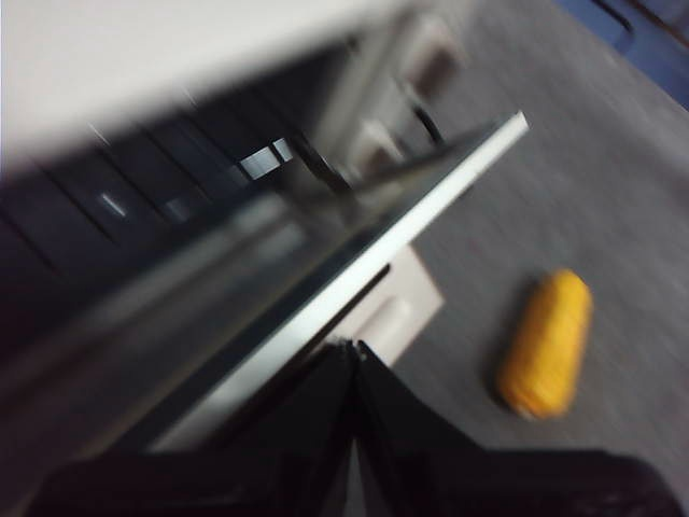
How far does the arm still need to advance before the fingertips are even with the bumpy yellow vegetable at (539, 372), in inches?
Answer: I'd say 6.8 inches.
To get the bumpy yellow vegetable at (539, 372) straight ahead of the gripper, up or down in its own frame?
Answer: Move the gripper down.
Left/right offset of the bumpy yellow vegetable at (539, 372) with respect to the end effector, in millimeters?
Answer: Looks like 123 millimeters right.
